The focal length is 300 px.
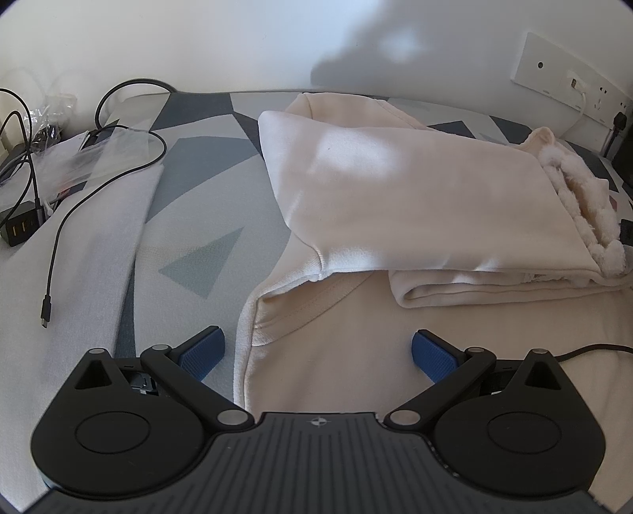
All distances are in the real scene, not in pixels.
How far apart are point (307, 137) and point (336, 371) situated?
0.490 ft

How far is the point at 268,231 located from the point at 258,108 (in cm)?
19.0

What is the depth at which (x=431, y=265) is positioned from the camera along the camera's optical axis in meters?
0.14

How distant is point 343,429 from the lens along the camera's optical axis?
0.06 metres

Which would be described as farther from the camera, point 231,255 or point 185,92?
point 185,92

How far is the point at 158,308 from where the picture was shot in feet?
0.52

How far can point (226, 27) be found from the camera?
0.26m

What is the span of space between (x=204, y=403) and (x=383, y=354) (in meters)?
0.10

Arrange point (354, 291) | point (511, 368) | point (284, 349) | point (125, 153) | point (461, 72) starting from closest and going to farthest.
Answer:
point (511, 368), point (284, 349), point (354, 291), point (125, 153), point (461, 72)

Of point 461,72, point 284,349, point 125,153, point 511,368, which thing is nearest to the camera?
point 511,368

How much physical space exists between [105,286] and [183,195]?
95 mm

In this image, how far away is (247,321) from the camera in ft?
0.42

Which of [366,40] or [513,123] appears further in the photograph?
[513,123]

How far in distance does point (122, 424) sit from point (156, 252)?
0.515 ft

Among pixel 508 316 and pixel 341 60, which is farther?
pixel 341 60

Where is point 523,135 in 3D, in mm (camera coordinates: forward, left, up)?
(314, -290, 175)

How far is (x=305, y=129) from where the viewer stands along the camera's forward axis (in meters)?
0.19

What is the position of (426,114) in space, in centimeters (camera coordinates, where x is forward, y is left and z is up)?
(30.9, -13.1, 17.6)

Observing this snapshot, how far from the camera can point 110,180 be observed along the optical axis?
0.23m

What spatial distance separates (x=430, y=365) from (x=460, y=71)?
369 mm

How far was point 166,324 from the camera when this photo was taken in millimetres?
153

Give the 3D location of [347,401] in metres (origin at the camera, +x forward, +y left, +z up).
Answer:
(0.128, -0.014, -0.067)

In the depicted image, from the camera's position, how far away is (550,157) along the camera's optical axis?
19.6cm
